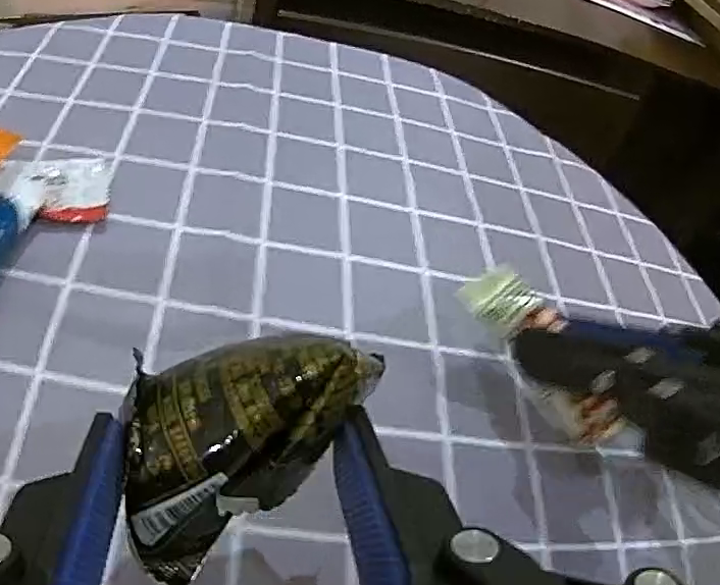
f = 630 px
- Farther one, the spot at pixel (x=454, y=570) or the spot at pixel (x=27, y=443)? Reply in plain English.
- Looks like the spot at pixel (x=27, y=443).
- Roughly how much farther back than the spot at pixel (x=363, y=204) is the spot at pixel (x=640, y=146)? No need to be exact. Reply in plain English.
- by 99 cm
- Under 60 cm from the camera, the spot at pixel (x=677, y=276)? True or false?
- True
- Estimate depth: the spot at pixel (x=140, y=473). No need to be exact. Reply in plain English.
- Somewhere near 10 cm.
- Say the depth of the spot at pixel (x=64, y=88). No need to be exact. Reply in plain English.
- Somewhere near 27 cm.
